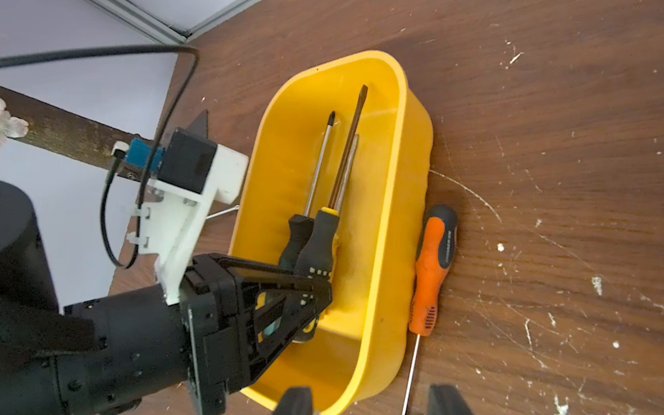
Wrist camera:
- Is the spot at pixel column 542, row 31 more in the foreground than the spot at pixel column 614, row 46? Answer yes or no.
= No
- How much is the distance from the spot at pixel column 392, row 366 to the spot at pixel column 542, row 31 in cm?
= 25.1
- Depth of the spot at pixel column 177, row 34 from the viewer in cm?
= 77.2
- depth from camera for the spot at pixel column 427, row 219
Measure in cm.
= 26.4
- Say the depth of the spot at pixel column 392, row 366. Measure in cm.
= 25.8
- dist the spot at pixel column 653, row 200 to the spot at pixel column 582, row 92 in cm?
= 7.9
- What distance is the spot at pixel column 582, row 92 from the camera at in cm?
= 23.9
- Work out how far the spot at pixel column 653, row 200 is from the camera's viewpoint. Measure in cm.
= 20.1
